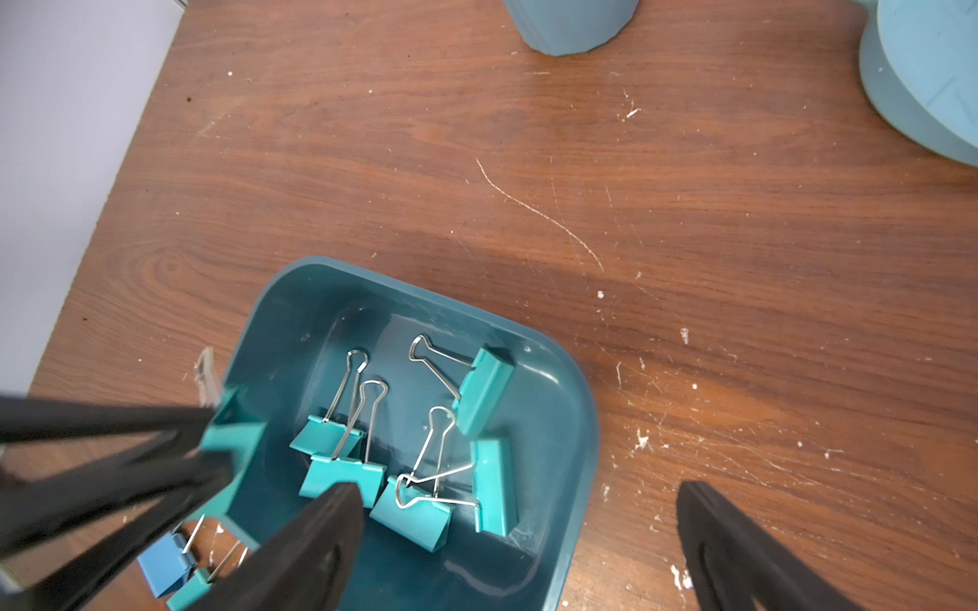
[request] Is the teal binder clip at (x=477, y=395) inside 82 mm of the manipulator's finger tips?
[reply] Nope
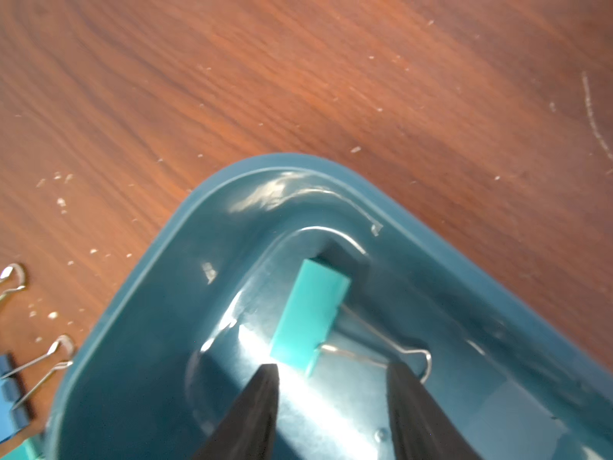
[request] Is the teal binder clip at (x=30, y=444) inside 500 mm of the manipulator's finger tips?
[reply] Yep
